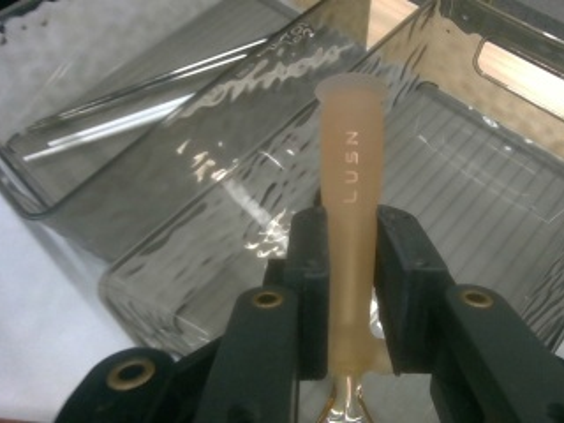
Need depth of pixel [30, 230] from the camera. Roughly is fine.
~11 in

how far away is the beige plastic utensil located at [349, 150] from the camera in this shot
Roughly is fine.
~3 in

Depth reading at the ribbed bin floor located at [489, 177]? Roughly is fine.
~10 in

